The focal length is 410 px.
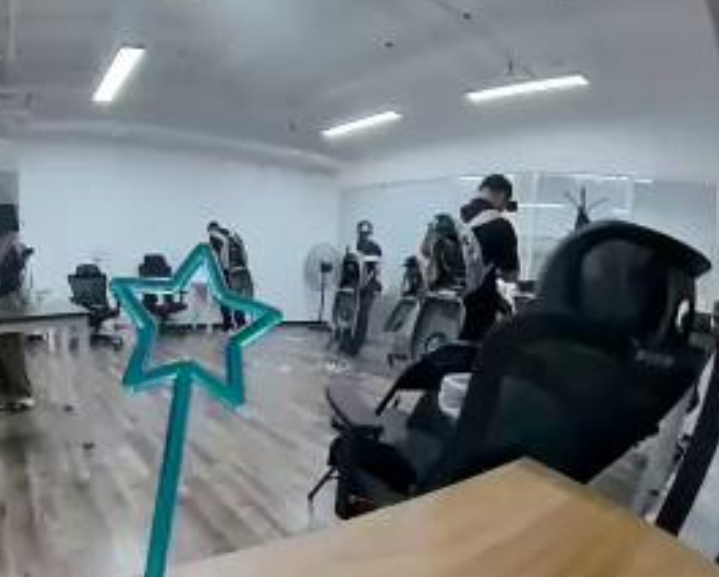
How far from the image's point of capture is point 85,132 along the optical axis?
439.1 cm

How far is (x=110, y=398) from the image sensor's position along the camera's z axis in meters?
2.44

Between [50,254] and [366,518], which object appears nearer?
[366,518]

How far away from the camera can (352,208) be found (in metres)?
6.28

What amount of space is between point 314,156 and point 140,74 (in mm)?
2480

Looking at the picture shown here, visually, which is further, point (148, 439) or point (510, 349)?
point (148, 439)

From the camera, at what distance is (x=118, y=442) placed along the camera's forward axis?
1.83 metres

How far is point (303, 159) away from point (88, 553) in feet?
18.46

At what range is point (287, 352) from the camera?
4698 millimetres

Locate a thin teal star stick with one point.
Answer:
(153, 542)

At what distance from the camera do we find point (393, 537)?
12.94 inches

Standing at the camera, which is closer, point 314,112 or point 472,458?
point 472,458

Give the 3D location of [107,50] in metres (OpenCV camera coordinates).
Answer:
(-2.321, -2.773, 3.892)

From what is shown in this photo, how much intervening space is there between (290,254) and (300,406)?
3.35 metres

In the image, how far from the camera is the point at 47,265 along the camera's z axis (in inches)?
161.99

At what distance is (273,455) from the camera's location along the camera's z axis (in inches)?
80.85

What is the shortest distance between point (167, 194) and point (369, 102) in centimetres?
279.3

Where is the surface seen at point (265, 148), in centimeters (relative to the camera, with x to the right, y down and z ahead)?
(-111.0, -187.7, 562.1)
